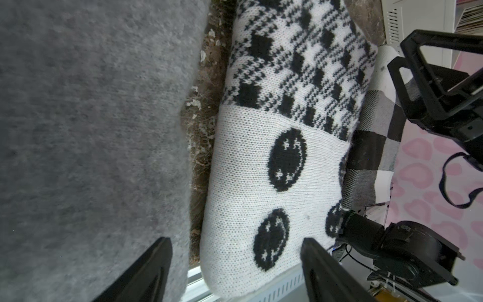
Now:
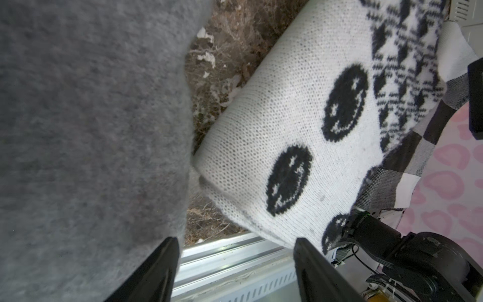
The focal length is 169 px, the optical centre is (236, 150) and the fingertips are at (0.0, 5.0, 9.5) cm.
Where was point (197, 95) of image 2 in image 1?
[188, 133]
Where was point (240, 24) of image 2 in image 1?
[218, 74]
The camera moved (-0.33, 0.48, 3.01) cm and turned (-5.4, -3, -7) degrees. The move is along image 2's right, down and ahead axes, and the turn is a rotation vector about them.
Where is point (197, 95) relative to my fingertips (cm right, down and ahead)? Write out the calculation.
Match in image 1: (188, 133)
Lens distortion: small, but non-square pixels can throw off triangulation
Estimated depth ≈ 13.5 cm
Right of the camera ≈ -3.1 cm
Down from the camera ≈ -4.1 cm
From the fingertips = (right, down, depth) − fingertips = (-3.1, -4.1, 13.5) − (0.0, 5.0, 9.5) = (-3.1, -9.1, 4.0) cm
Between the fingers? no
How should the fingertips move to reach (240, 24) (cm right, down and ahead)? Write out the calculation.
Match in image 1: (218, 74)
Lens distortion: small
Without the rotation = (218, 74) rotated by (5.4, 3, 7) degrees = (237, 53)
Shift in y = 53 − 24 = 29 px
Pixels from centre = 53 − 150 = -97 px
Depth = (focal length × move down − pixels from centre × move ahead) / shift = (169 × 0.48 − (-97) × 3.01) / 29 = (81.12 − (-291.97)) / 29 = 373.09 / 29 = 12.9 cm
Right of the camera ≈ 0.3 cm
Down from the camera ≈ -9.0 cm
From the fingertips = (right, down, depth) − fingertips = (0.3, -9.0, 12.9) − (0.0, 5.0, 9.5) = (0.3, -14.0, 3.4) cm
Between the fingers? no
